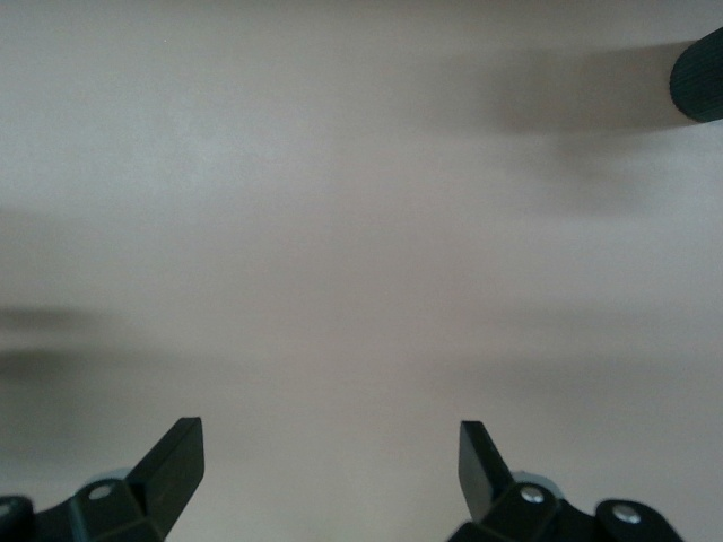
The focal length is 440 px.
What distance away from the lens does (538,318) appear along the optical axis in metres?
0.568

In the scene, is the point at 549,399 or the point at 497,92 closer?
the point at 497,92

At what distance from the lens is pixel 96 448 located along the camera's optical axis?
2.068ft

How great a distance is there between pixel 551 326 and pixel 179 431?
529 mm

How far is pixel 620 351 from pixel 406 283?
295 mm

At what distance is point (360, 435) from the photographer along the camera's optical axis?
1.985ft

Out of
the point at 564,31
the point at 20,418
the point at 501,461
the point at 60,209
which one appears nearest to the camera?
the point at 501,461

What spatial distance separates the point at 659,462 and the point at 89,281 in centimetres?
81.4

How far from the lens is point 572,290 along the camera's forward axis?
56.0cm

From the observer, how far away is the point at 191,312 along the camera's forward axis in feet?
1.940

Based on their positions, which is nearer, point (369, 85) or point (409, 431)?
point (369, 85)

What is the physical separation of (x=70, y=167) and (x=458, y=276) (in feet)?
1.731

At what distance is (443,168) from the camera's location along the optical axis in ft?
1.791

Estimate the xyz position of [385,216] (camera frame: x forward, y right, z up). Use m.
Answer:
(0.558, 0.027, 0.072)

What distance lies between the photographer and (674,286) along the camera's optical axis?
0.552 m

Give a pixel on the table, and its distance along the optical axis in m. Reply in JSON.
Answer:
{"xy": [329, 453], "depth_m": 0.612}

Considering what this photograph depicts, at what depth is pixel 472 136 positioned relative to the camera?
538 millimetres

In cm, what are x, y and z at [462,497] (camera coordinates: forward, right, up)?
(61.1, 13.8, -31.6)
